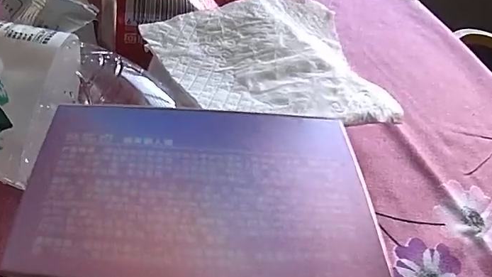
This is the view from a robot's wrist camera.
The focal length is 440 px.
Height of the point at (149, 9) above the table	45 millimeters
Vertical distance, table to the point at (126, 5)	47 millimeters
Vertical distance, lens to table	163 millimeters
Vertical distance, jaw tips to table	42 millimeters
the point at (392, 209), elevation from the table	0 millimeters
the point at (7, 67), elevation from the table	57 millimeters
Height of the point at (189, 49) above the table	49 millimeters
